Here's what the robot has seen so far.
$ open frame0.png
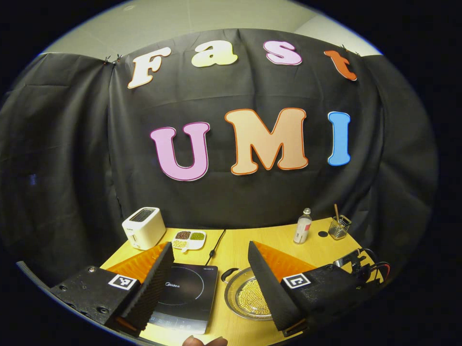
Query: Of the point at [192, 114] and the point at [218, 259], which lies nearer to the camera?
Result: the point at [218, 259]
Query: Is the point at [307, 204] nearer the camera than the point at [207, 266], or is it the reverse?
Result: the point at [207, 266]
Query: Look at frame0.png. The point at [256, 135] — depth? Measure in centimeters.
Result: 59.9 centimetres
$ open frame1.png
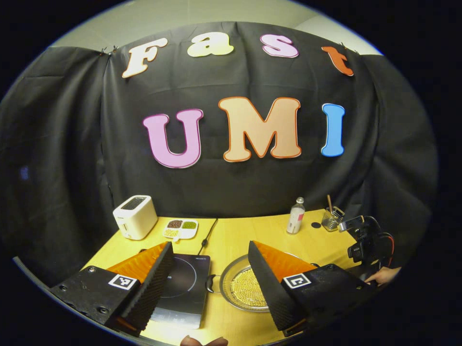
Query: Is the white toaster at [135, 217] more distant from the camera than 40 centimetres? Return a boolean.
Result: true
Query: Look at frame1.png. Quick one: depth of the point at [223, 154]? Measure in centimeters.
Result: 63.6 centimetres
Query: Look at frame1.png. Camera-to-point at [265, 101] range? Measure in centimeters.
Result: 57.2 centimetres
